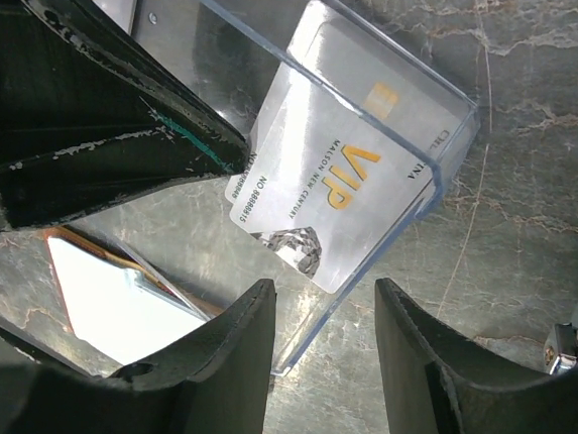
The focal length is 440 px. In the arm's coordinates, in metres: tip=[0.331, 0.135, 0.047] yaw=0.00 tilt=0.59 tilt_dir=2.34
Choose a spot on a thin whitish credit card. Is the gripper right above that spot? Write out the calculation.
Thin whitish credit card: at (326, 192)
Where the gripper would land: (355, 251)
Error right in the picture ≈ -0.011 m
Error up in the picture ≈ 0.025 m
Picture right, in the arm's axes = (cos(yaw), sin(yaw)) = (cos(0.00), sin(0.00)) = (1.000, 0.000)
Picture up, in the arm's axes = (-sin(yaw), cos(yaw)) = (0.000, 1.000)
Move = error right × picture right + error up × picture up = -0.011 × (1.000, 0.000) + 0.025 × (0.000, 1.000) = (-0.011, 0.025) m
New position = tip + move = (0.331, 0.135) + (-0.011, 0.025) = (0.320, 0.160) m
Distance to move = √((-0.011)² + 0.025²) = 0.027 m
Lined up (within 0.02 m)? 0.027 ≥ 0.02, so no
